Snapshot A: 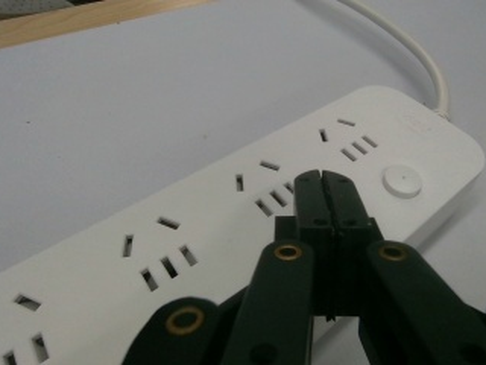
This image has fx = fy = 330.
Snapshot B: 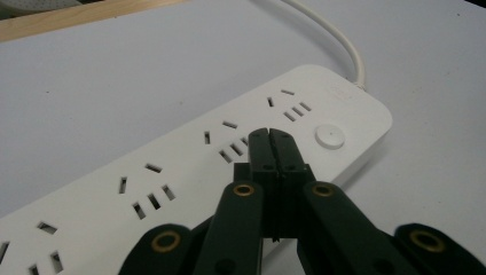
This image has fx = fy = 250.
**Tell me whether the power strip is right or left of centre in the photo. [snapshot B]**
Left

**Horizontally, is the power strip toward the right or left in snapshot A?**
Left

